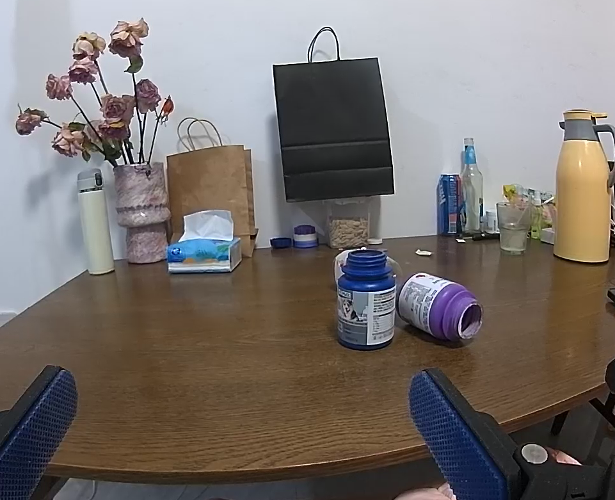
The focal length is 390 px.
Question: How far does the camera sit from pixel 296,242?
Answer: 98.0 cm.

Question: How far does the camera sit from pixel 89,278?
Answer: 74.8 cm.

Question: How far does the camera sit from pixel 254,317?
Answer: 52.1 cm.

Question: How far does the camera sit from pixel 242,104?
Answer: 93.2 cm.

